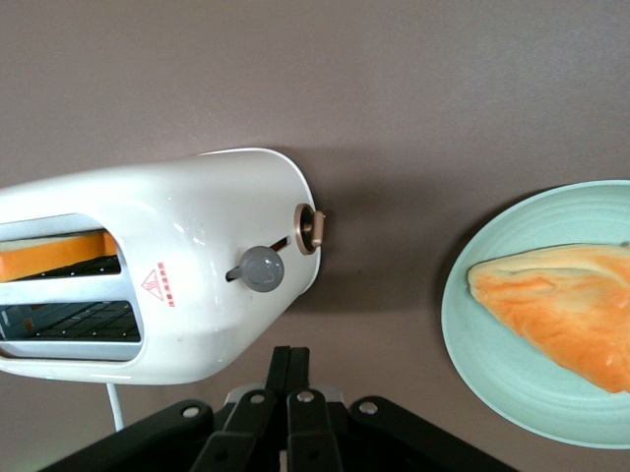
### So how much further back is point <53, 57> than the tan dial @ <307, 229>, then?
[A] 4.5 cm
[B] 2.3 cm
[C] 8.5 cm
[D] 1.2 cm
C

### So how much further back is point <115, 151> than point <249, 48>, then?
[A] 1.5 cm
[B] 6.9 cm
[C] 3.2 cm
B

### So how much further back is point <301, 49> than the toaster button @ <263, 268>, then?
[A] 20.4 cm
[B] 10.9 cm
B

### So how much further back is the pale green plate @ <472, 335> than point <257, 322>, then?
[A] 5.3 cm
[B] 2.5 cm
[C] 3.6 cm
[D] 7.7 cm
D

### depth check: point <490, 419> vs point <455, 114>, which is farther
[A] point <455, 114>
[B] point <490, 419>
B

